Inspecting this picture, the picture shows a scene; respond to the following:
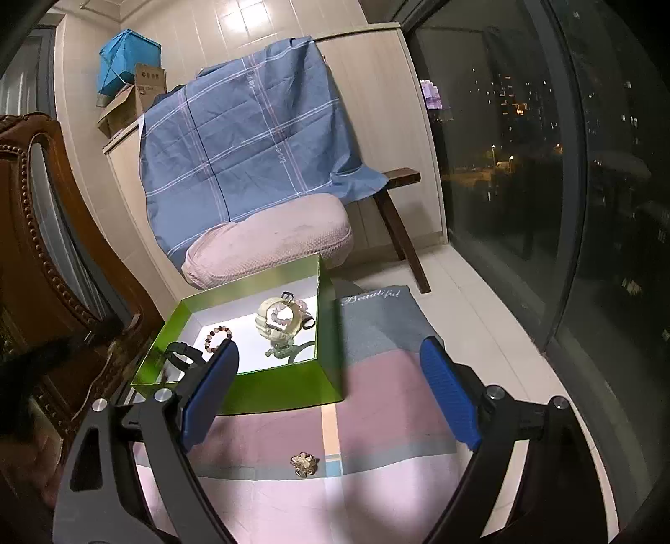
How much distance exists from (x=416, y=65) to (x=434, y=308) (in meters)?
1.015

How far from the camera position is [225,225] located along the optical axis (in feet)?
2.330

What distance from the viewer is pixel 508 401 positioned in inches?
2.42

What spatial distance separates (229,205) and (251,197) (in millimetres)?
96

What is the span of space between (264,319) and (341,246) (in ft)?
0.671

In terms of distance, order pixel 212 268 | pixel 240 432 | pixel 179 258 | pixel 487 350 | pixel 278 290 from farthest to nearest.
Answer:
pixel 179 258 > pixel 487 350 > pixel 212 268 > pixel 278 290 > pixel 240 432

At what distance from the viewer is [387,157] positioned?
99.7 cm

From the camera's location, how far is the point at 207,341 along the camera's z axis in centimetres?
39.3

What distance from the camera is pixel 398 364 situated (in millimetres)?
251

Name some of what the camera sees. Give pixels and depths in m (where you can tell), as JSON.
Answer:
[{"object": "cream watch", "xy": [281, 319]}, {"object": "blue plaid cover", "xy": [251, 138], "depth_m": 0.906}, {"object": "pink cushion", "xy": [268, 246], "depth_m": 0.460}, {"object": "green box", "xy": [284, 389], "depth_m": 0.225}, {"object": "small gold flower brooch", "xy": [305, 464], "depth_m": 0.180}, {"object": "carved wooden chair", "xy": [46, 268]}]

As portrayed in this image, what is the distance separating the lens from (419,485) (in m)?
0.141

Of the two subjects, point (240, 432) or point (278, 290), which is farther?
point (278, 290)

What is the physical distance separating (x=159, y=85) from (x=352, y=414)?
71.47 inches

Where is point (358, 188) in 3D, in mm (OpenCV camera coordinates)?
(92, -281, 834)

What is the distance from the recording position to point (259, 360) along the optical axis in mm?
329

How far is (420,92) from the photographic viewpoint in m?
0.851

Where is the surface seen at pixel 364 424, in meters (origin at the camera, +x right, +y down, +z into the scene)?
(0.031, 0.141, 0.207)

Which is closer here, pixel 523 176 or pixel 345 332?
pixel 345 332
